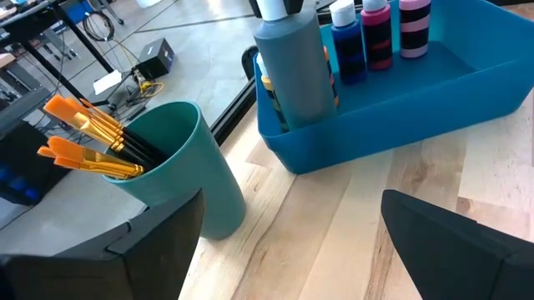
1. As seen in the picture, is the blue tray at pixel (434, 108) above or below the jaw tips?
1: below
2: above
2
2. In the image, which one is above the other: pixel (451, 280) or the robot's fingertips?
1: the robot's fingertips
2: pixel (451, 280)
1
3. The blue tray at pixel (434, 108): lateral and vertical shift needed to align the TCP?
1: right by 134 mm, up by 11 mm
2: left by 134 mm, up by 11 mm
1
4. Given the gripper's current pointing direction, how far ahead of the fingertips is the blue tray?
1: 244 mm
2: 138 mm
2
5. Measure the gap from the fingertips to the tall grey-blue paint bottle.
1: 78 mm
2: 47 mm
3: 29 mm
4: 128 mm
4
